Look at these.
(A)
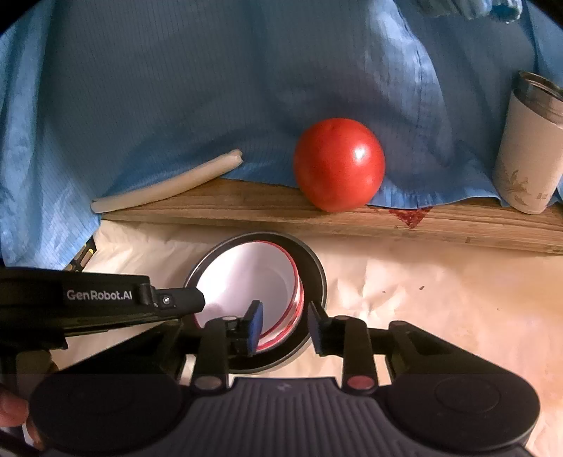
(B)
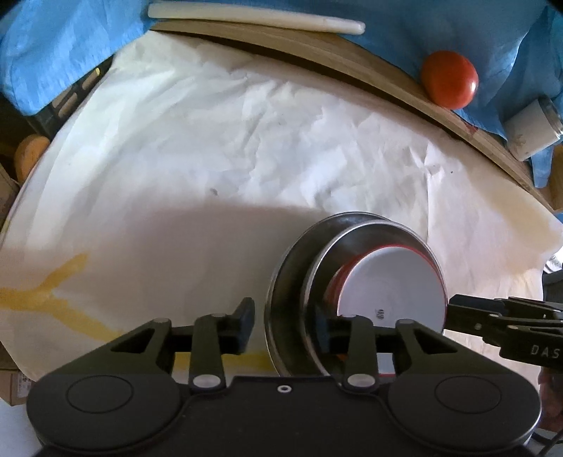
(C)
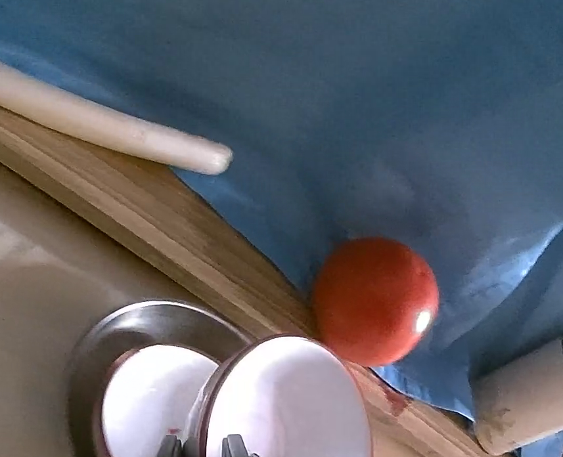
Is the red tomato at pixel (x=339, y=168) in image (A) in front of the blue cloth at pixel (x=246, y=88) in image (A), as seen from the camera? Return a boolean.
true
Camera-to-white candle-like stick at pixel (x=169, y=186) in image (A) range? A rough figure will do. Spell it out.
two hundred sixty-six millimetres
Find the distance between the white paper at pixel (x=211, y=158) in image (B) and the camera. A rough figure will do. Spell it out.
two hundred twenty-six millimetres
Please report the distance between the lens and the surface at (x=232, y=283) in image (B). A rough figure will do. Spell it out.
two hundred two millimetres
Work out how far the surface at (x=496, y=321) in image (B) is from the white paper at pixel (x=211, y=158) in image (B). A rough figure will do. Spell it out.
two hundred seventy millimetres
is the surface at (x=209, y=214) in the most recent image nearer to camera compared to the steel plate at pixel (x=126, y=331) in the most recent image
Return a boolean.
false
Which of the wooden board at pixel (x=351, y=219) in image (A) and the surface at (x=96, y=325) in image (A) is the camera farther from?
the wooden board at pixel (x=351, y=219) in image (A)
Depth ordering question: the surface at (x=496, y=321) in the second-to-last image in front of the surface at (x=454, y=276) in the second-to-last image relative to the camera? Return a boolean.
true
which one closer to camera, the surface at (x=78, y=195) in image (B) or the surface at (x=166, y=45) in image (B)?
the surface at (x=78, y=195) in image (B)
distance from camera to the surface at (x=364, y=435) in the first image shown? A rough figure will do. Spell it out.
thirty-eight millimetres
